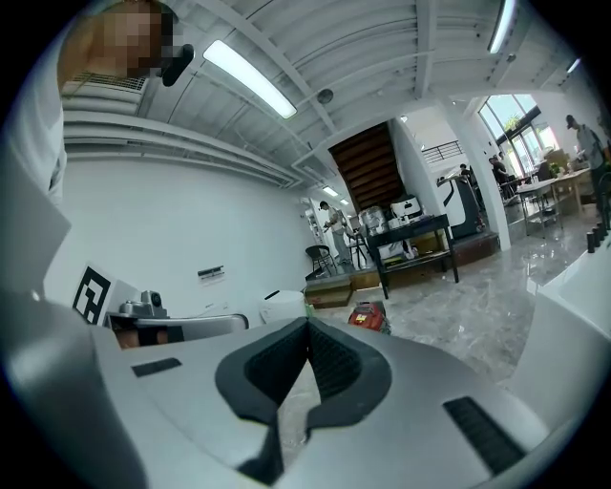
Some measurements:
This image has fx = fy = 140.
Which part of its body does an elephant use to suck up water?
An elephant uses its trunk to suck up water.

Is the spot seen at (369, 316) farther from the camera than the spot at pixel (289, 263)? (yes/no)
No

Which is farther from the spot the photo was taken from, the spot at pixel (292, 208) or the spot at pixel (261, 238)? Answer in a sentence.
That would be the spot at pixel (292, 208).

The spot at pixel (183, 180) and the spot at pixel (388, 146): which one is nearer to the camera? Tell me briefly.
Going with the spot at pixel (183, 180).

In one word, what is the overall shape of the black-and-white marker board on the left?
Square

Tell me the distance from the camera to the spot at pixel (262, 180). A rough figure will do. Tell me briefly.
Roughly 2.7 m from the viewpoint.

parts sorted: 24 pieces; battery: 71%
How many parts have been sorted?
24 pieces have been sorted.

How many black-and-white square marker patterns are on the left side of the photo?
Just one

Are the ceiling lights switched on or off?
The ceiling lights are switched on.

